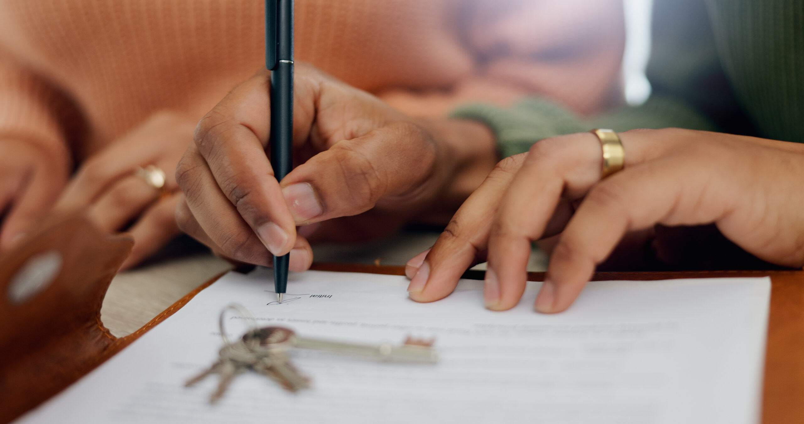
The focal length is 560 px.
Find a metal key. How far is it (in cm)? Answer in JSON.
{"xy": [371, 351], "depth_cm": 20.7}
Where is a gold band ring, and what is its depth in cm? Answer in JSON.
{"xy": [610, 151], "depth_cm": 24.9}
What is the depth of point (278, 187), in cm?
27.7
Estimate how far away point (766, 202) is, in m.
0.24
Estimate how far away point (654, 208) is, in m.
0.23
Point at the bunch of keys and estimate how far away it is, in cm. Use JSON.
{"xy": [278, 361], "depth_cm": 21.0}
